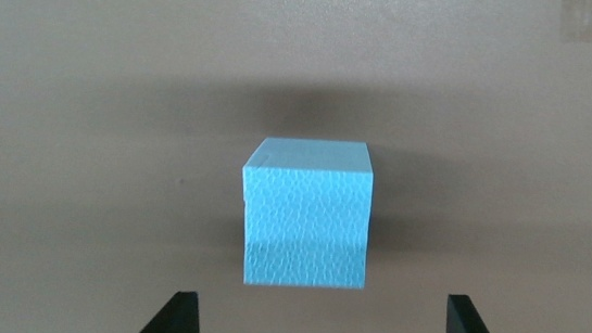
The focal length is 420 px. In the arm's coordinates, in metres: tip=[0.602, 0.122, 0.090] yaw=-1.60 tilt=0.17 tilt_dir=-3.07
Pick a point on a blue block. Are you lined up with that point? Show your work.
Blue block: at (306, 214)
Where the gripper would land: (328, 245)
Offset right in the picture ~ -0.010 m
Offset up in the picture ~ 0.017 m
Picture right, in the arm's axes = (cos(yaw), sin(yaw)) = (cos(-1.60), sin(-1.60)) = (-0.029, -1.000)
Picture up, in the arm's axes = (-sin(yaw), cos(yaw)) = (1.000, -0.029)
Move = offset right * picture right + offset up * picture up = -0.010 * (-0.029, -1.000) + 0.017 * (1.000, -0.029) = (0.017, 0.010) m
Target = tip + move = (0.602, 0.122) + (0.017, 0.010) = (0.619, 0.132) m
Length of the move = sqrt(0.017**2 + 0.010**2) = 0.01972 m
Lined up (within 0.02 m)? 0.01972 < 0.02, so yes
